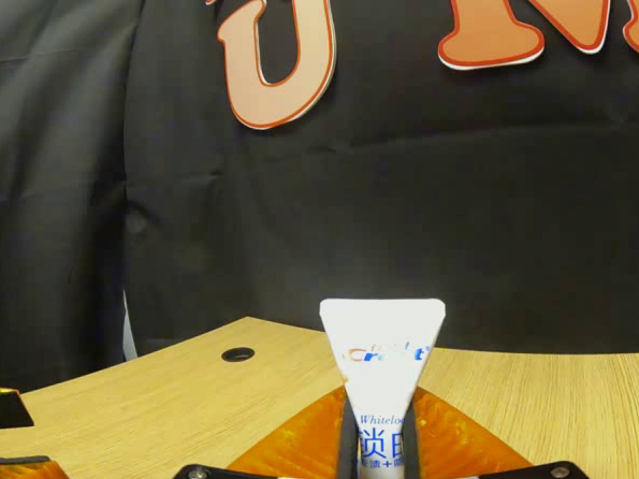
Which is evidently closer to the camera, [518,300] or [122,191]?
[518,300]

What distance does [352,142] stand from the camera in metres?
0.398

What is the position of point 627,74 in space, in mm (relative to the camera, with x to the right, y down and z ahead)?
(265, -174, 176)

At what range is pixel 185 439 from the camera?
283mm

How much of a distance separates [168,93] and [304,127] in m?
0.375

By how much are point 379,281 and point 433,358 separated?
135 mm

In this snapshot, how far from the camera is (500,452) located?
76mm

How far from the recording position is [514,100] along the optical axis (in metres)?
0.262

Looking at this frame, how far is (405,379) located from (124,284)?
2.425ft

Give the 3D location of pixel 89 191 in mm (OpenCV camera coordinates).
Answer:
(-492, -111, 599)

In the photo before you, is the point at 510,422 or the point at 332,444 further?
the point at 510,422

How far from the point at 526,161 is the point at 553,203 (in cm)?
5.4

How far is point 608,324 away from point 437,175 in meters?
0.278

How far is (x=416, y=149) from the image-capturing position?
0.349 meters

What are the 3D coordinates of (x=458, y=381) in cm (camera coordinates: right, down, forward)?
(14.9, 18.3, 33.1)

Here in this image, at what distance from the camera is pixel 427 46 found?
0.971 feet

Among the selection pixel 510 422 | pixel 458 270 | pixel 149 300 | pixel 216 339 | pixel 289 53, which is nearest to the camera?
pixel 510 422

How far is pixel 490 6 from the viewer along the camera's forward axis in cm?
23.3

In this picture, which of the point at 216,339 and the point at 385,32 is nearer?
the point at 385,32

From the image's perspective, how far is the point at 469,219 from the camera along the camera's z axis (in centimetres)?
33.6

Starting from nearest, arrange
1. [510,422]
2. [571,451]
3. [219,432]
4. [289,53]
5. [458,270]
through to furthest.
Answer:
[571,451]
[510,422]
[219,432]
[458,270]
[289,53]

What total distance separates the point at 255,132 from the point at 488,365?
0.497m

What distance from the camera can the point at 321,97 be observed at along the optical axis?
0.404 meters
